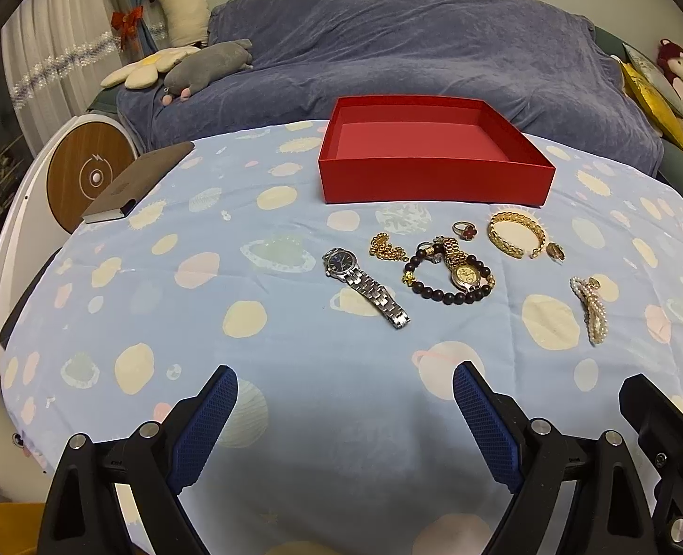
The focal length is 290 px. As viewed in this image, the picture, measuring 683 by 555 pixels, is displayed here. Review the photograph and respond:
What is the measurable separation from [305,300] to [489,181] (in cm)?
20.6

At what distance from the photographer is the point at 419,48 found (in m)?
0.87

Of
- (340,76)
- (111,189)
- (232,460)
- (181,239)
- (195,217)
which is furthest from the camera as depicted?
(340,76)

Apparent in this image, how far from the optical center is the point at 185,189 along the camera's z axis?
0.36m

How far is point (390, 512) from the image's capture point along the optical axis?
0.11 metres

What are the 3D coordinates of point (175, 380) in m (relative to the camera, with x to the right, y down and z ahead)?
(-0.120, 0.072, 0.175)

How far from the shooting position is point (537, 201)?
0.25 m

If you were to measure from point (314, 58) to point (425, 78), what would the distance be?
0.55 meters

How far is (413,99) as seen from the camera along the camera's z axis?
1.281 ft

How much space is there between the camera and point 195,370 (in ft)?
0.59

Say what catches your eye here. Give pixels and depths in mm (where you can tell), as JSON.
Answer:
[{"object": "steel watch", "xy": [367, 287], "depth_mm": 210}, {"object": "pale blue cloth", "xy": [205, 303], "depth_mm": 218}, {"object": "small gold chain", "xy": [386, 249]}, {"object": "dark bead bracelet", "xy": [440, 294]}, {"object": "gold watch", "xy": [464, 268], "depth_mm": 208}, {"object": "gold cuff", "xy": [515, 235], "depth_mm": 236}]

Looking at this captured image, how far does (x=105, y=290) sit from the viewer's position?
0.25m

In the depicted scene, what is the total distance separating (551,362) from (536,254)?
0.10 m

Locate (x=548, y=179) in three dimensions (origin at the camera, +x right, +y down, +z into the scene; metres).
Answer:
(0.210, -0.103, 0.231)

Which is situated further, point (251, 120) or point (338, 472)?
point (251, 120)

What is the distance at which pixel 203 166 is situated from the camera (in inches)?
15.60

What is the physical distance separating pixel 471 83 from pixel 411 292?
84.3 centimetres

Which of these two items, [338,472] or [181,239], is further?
[181,239]
